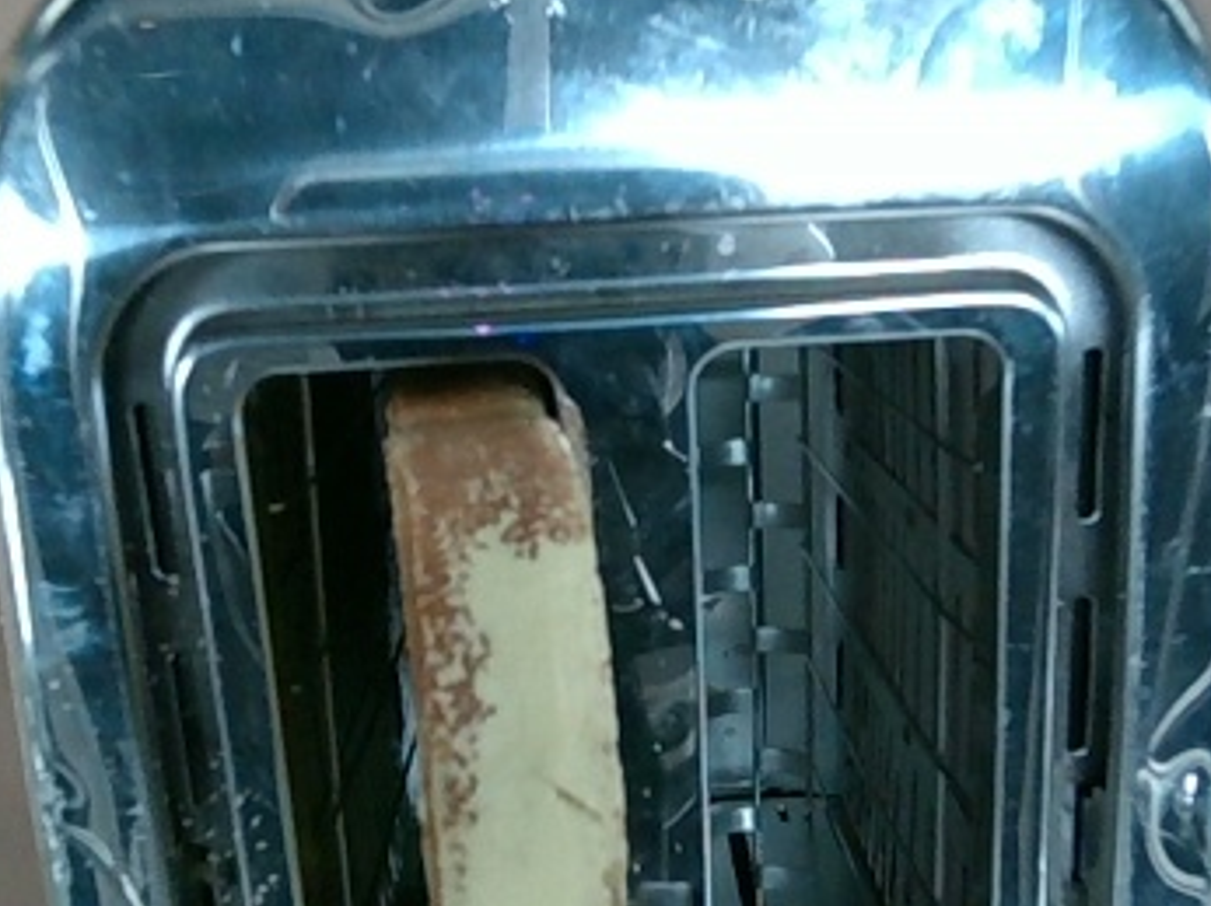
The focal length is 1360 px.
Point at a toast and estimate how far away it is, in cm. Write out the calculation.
Location: (505, 708)
Endpoints: (425, 849), (624, 829)
Span in pixels = √((624 - 425)² + (849 - 829)²) = 200 px
Actual span ≈ 1.9 cm
Depth = focal length × actual span / span in pixels = 1360 × 1.9 / 200 = 12.9 cm
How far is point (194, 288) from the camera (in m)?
0.15
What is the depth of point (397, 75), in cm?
14.1
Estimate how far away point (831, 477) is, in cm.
24.3
